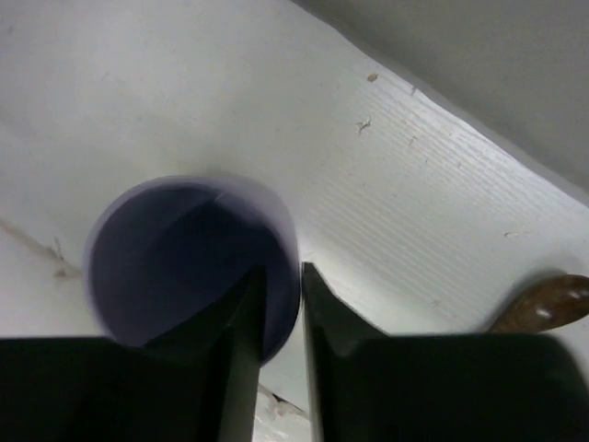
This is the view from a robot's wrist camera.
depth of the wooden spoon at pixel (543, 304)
Somewhere near 211 mm.
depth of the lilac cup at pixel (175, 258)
Somewhere near 186 mm.
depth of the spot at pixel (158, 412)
Somewhere near 50 mm.
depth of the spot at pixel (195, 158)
Somewhere near 223 mm.
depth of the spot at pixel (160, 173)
Somewhere near 227 mm.
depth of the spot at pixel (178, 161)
Somewhere near 224 mm.
